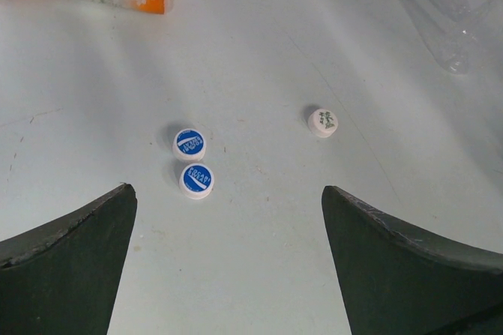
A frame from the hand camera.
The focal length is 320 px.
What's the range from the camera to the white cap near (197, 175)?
Around 0.281 metres.
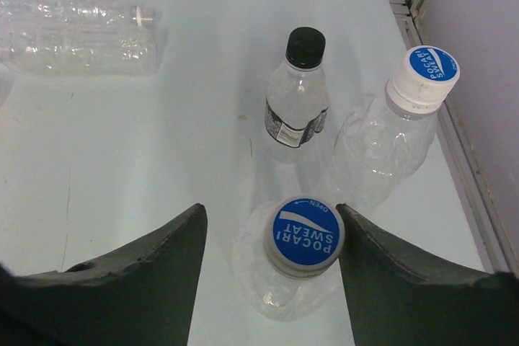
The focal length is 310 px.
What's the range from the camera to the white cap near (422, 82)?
Around 0.155 metres.
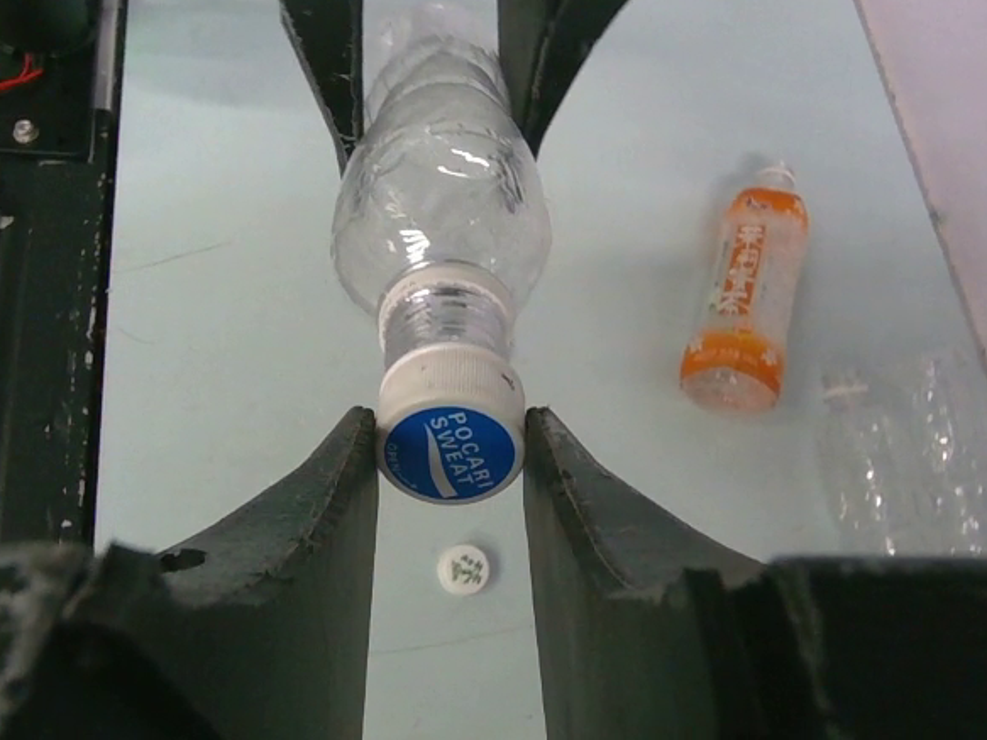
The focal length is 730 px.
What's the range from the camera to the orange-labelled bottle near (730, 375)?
Around 0.487 metres.
